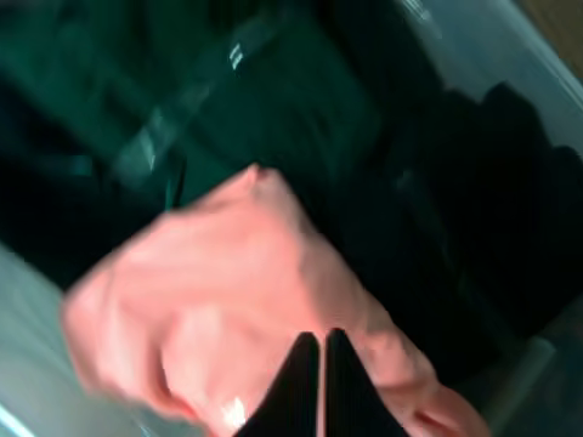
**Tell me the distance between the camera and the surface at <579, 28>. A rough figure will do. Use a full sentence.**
The range from the camera to the surface at <579, 28> is 35cm.

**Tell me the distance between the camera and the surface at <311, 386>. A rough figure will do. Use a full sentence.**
The range from the camera to the surface at <311, 386> is 7cm.

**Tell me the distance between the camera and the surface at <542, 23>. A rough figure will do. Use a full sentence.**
The range from the camera to the surface at <542, 23> is 34cm.

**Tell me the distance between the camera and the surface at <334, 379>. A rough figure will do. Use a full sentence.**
The range from the camera to the surface at <334, 379> is 7cm.

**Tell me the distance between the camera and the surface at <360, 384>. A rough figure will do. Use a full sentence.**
The range from the camera to the surface at <360, 384> is 7cm.

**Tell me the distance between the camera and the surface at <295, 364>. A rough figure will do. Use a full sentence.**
The range from the camera to the surface at <295, 364> is 7cm.

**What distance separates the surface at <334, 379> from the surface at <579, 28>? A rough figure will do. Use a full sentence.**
Measured point to point, the surface at <334, 379> and the surface at <579, 28> are 44cm apart.

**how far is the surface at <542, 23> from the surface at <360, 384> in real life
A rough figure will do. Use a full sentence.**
The distance from the surface at <360, 384> to the surface at <542, 23> is 41cm.

